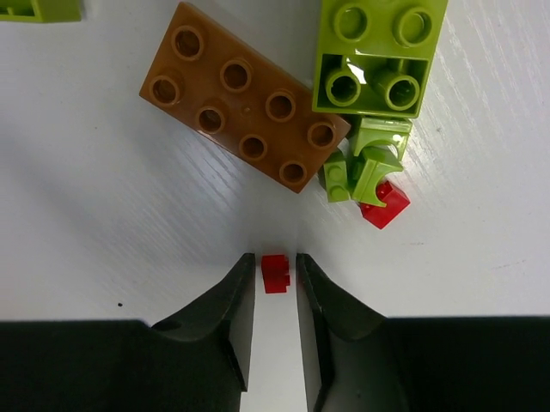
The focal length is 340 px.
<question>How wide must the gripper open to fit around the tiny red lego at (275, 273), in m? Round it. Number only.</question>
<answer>0.01</answer>
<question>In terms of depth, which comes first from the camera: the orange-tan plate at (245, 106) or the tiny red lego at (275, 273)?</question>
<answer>orange-tan plate</answer>
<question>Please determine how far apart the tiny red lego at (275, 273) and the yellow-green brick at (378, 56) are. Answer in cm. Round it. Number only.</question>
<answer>9</answer>
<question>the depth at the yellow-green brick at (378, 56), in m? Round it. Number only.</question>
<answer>0.09</answer>
